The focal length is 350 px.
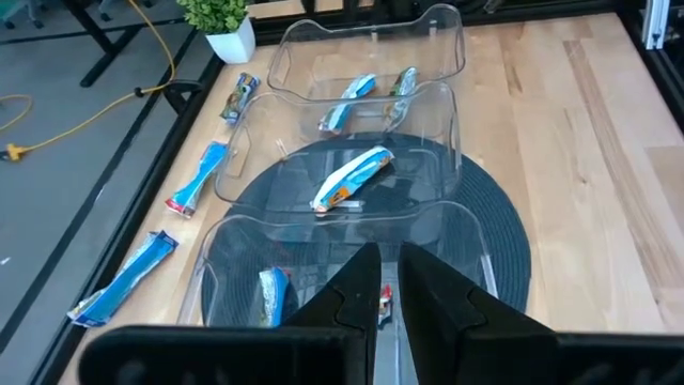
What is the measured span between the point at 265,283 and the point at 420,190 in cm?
22.3

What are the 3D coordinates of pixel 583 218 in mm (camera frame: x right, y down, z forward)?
(271, 26, 391)

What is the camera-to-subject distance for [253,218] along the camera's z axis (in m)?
0.464

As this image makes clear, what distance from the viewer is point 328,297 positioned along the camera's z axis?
0.224 feet

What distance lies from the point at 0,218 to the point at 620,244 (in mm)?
2695

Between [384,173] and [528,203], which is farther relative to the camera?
[384,173]

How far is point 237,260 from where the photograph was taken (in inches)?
17.20

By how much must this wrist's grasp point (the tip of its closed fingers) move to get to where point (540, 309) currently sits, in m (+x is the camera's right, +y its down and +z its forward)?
(0.186, 0.095, 0.235)

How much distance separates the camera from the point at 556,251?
1.230 feet

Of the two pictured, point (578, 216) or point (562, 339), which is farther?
point (578, 216)

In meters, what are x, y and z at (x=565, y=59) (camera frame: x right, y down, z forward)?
(0.351, -0.217, 0.545)

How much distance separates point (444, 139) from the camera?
1.605ft

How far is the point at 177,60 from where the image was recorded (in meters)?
2.598

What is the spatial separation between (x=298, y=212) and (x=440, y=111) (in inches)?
9.35

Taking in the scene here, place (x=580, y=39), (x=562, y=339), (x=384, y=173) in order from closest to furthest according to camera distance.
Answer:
(x=562, y=339)
(x=384, y=173)
(x=580, y=39)

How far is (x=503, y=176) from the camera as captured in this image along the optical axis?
440mm

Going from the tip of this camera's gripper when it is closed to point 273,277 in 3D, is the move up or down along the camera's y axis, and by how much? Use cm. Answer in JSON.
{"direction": "down", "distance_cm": 7.0}

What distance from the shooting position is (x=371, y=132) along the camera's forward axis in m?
0.523

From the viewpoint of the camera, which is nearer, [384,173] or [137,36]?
[384,173]

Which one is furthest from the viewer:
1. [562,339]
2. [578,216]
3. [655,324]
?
[578,216]

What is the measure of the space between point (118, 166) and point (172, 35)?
145.6 centimetres

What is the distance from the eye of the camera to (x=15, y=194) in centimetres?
201.1

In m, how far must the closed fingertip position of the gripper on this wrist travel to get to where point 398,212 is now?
0.320

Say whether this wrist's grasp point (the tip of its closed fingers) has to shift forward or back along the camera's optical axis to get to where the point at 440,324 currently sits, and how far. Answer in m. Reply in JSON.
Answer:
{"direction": "back", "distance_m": 0.048}

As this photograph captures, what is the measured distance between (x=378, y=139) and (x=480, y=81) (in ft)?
0.643

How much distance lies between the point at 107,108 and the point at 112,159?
586 mm

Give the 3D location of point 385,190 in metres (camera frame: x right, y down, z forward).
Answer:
(0.053, -0.007, 0.458)
